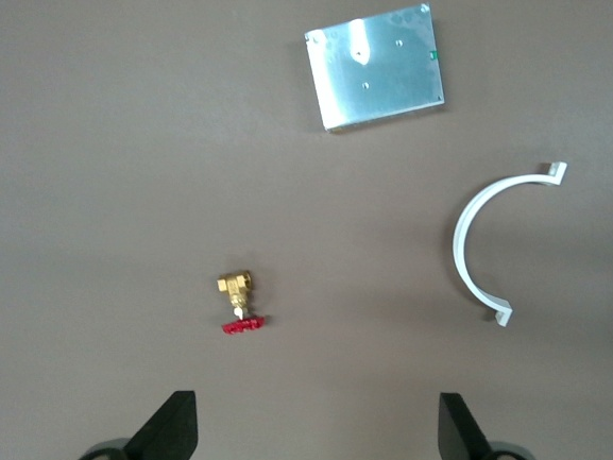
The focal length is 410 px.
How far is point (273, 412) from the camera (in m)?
0.56
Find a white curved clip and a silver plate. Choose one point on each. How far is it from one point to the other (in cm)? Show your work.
White curved clip: at (554, 180), depth ≈ 45.6 cm
Silver plate: at (374, 64), depth ≈ 42.6 cm
Difference across the image ≈ 23.3 cm
Depth difference = 45.6 − 42.6 = 3.0 cm
Total distance = √(difference across the image² + depth difference²) = √(23.3² + 3.0²) = 23.5 cm
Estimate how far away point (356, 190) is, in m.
0.49
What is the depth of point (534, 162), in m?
0.48
